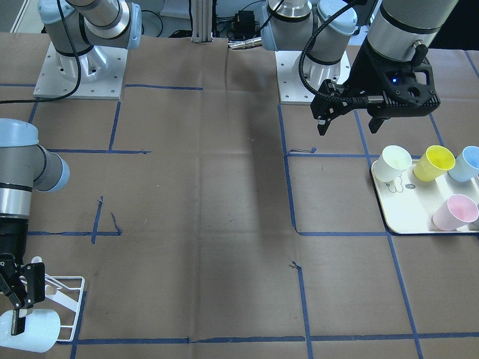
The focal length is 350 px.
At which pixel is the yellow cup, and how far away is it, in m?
(436, 161), 0.937 m
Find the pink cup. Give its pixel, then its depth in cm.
(459, 210), 87.3 cm
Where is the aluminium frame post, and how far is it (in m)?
(201, 10), 1.090 m
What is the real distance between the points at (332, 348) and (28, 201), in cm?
65.6
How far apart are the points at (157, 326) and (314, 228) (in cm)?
43.5
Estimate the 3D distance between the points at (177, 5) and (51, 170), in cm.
207.9
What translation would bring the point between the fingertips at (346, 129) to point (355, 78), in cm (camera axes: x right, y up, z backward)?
-2.6, 5.6, 11.1
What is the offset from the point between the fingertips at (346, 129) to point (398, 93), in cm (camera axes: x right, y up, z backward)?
0.0, 1.6, 18.1
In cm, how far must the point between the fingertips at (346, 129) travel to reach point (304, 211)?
34.3
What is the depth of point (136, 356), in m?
0.716
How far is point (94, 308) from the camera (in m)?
0.756
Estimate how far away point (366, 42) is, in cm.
44.9
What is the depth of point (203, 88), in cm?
109.5
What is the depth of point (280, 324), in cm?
75.7
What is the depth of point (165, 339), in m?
0.734
